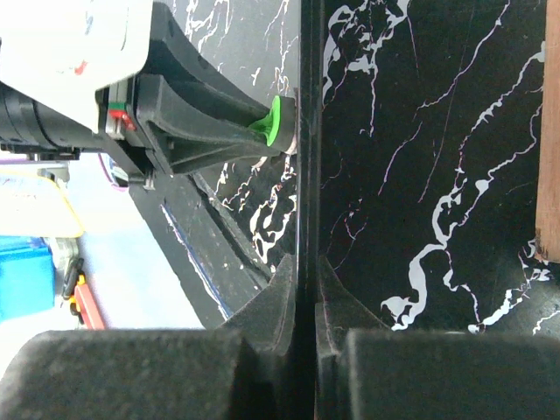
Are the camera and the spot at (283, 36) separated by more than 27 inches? no
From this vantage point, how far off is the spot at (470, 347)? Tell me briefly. That's 1.3 inches.
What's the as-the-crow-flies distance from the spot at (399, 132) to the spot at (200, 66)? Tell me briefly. Best guess: 4.9 inches.
